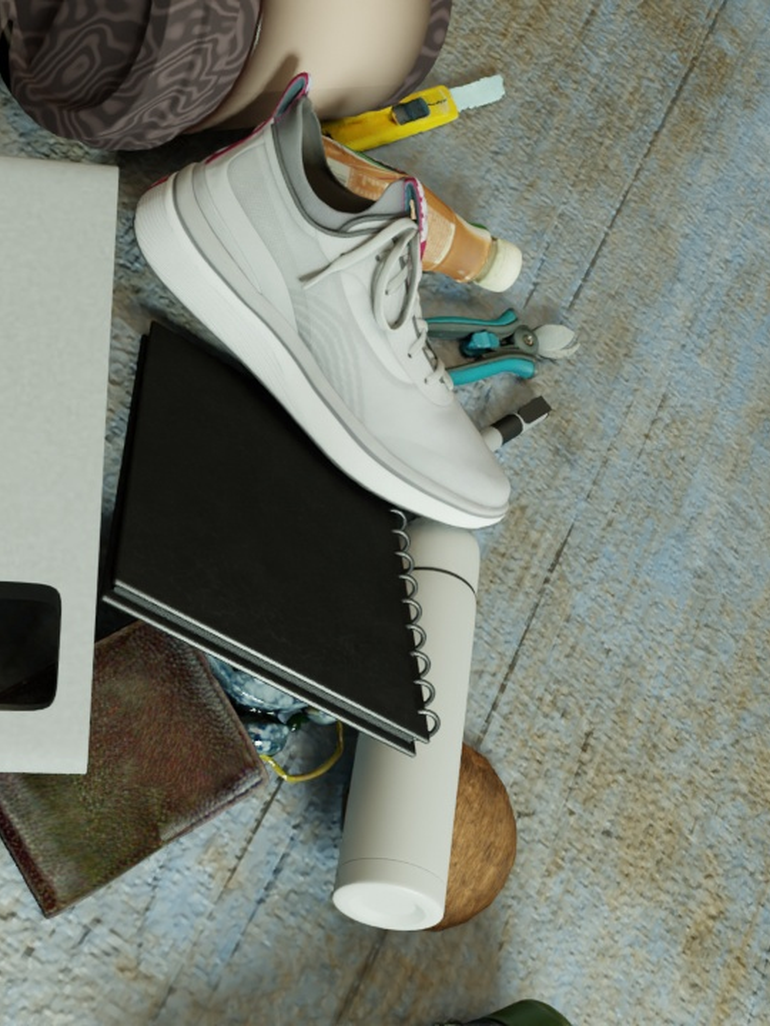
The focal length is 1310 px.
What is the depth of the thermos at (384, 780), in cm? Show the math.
Edges: (444, 525), (381, 928)
Actual size across the line of sight ≈ 21.1 cm
Size in the image = √((444 − 381)² + (928 − 525)²) = 408 px
Depth = focal length × actual size ÷ size in the image = 1310 × 21.1 ÷ 408 = 67.7 cm
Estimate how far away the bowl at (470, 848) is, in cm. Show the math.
Edges: (471, 746), (436, 930)
Actual size across the line of sight ≈ 9.9 cm
Size in the image = √((471 − 436)² + (930 − 746)²) = 187 px
Depth = focal length × actual size ÷ size in the image = 1310 × 9.9 ÷ 187 = 69.4 cm
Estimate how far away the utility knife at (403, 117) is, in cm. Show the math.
Edges: (330, 138), (503, 78)
Actual size across the line of sight ≈ 12.3 cm
Size in the image = √((503 − 330)² + (138 − 78)²) = 183 px
Depth = focal length × actual size ÷ size in the image = 1310 × 12.3 ÷ 183 = 88.0 cm
